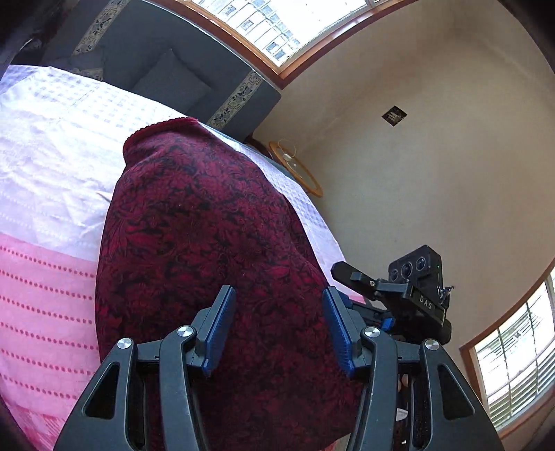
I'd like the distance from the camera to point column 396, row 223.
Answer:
141 centimeters
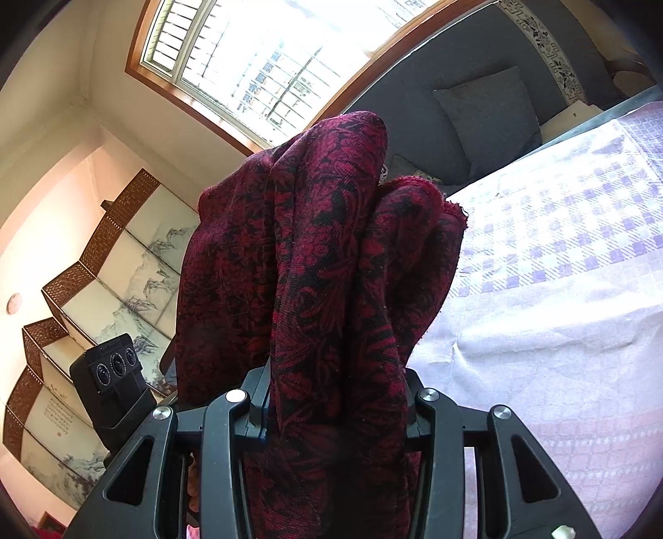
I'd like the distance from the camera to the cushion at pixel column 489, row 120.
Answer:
67 centimeters
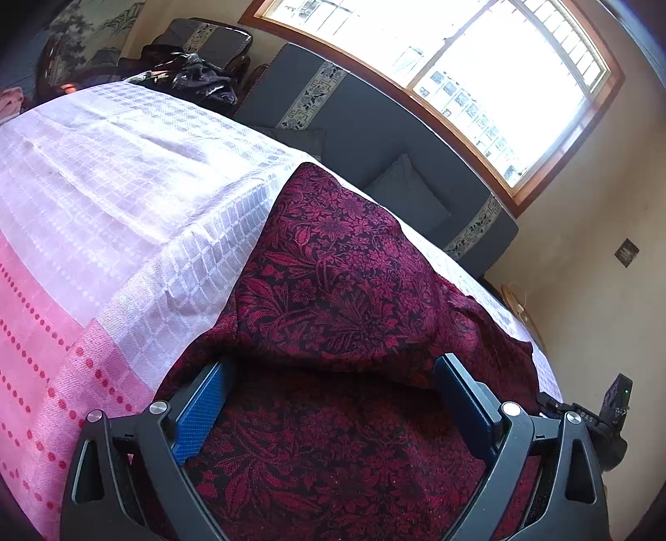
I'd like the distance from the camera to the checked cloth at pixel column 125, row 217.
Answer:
13 centimeters
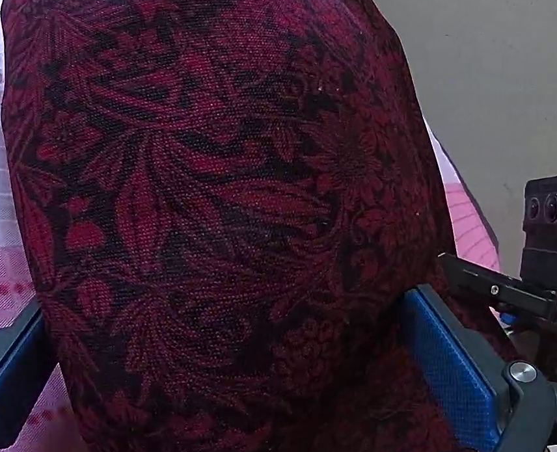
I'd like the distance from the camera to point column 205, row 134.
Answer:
8 centimeters
